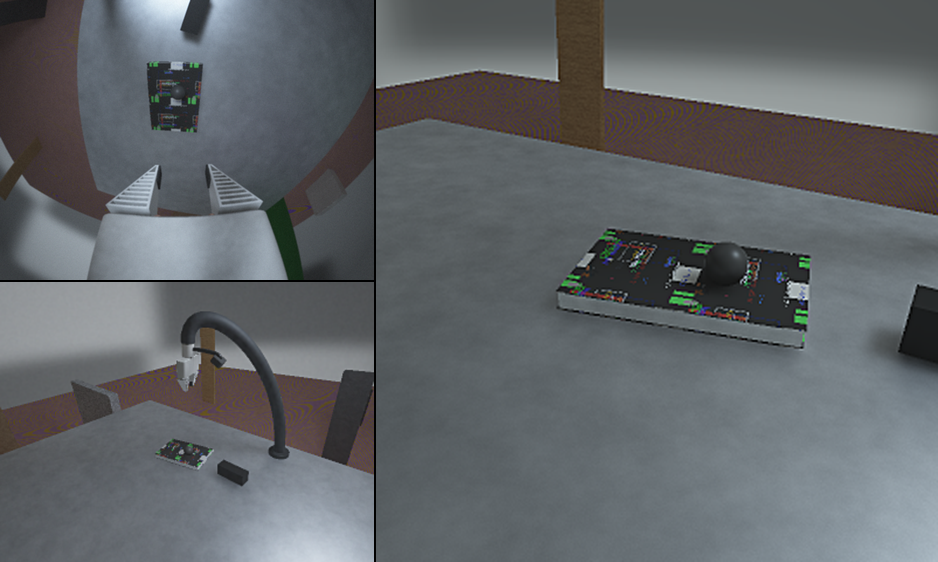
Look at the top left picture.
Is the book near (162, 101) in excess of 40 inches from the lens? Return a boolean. false
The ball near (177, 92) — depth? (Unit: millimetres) 397
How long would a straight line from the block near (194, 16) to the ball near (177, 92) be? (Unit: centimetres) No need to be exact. 21
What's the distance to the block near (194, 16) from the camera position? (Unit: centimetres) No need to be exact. 28
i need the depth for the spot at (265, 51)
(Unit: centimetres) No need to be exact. 35
